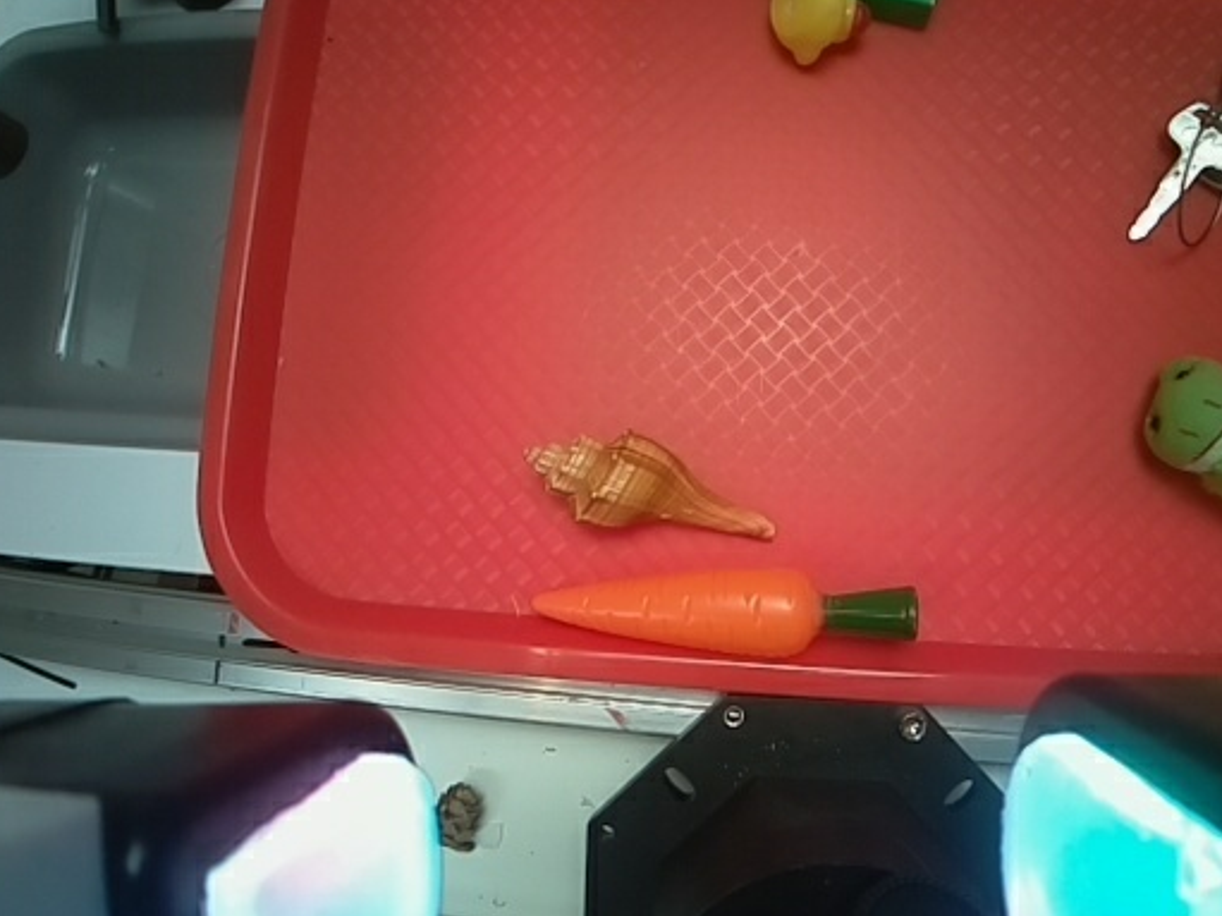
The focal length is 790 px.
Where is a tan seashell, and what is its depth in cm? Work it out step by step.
Pixel: (639, 489)
Edge pixels: (648, 522), (653, 443)
Size in the image = sqrt((653 - 648)^2 + (522 - 443)^2) = 79 px
True size ≈ 2.7 cm
Distance from the camera = focal length * true size / size in the image = 790 * 2.7 / 79 = 27.0 cm
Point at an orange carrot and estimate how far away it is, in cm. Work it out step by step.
Pixel: (711, 608)
Edge pixels: (539, 613), (917, 613)
Size in the image = 917 - 539 = 378 px
True size ≈ 12.6 cm
Distance from the camera = focal length * true size / size in the image = 790 * 12.6 / 378 = 26.3 cm
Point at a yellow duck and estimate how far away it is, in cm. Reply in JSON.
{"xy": [816, 15], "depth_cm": 26.9}
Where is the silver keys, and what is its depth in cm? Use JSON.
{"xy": [1208, 156], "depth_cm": 27.4}
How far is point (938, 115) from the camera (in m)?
0.287
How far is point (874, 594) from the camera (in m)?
0.259
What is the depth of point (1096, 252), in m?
0.280
